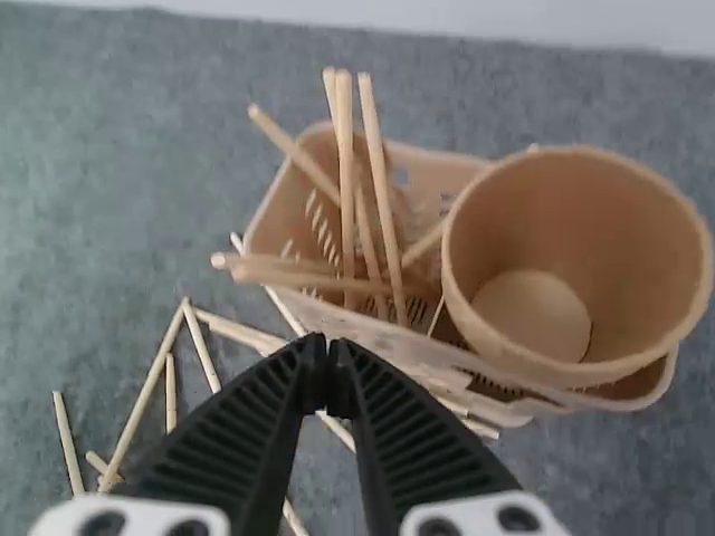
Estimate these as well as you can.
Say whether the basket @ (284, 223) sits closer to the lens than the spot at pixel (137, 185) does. Yes
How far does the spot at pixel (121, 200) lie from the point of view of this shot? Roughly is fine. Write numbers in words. Thirty-eight centimetres
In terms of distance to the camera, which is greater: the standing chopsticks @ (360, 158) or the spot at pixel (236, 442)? The standing chopsticks @ (360, 158)
